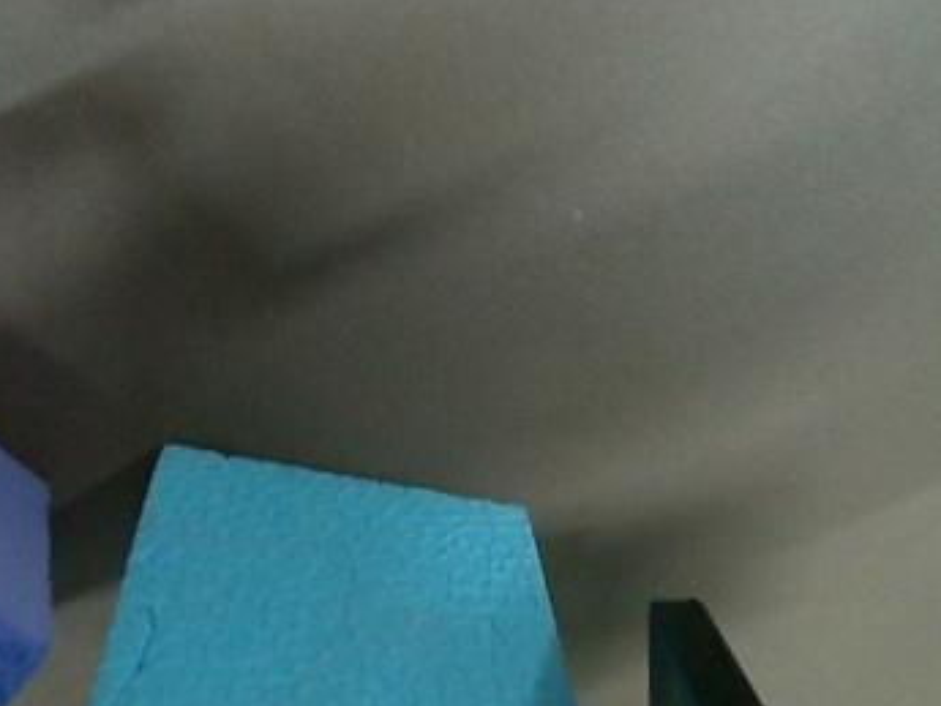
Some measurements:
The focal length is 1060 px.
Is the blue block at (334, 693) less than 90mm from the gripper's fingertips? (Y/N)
Y
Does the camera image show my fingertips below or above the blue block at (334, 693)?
above
